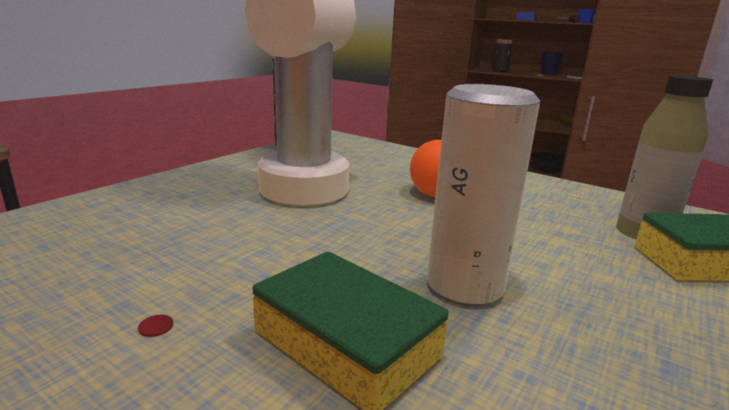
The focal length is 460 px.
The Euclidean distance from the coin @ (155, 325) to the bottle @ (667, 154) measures 39 cm.
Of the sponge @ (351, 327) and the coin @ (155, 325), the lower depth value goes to the sponge.
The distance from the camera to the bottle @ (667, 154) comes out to 37 cm.
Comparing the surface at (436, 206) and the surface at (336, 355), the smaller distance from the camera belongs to the surface at (336, 355).
